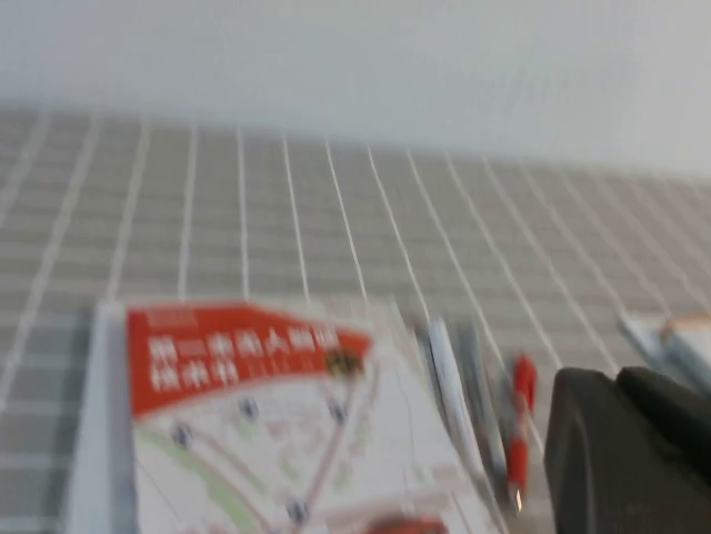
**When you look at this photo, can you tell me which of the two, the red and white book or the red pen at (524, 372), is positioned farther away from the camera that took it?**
red pen

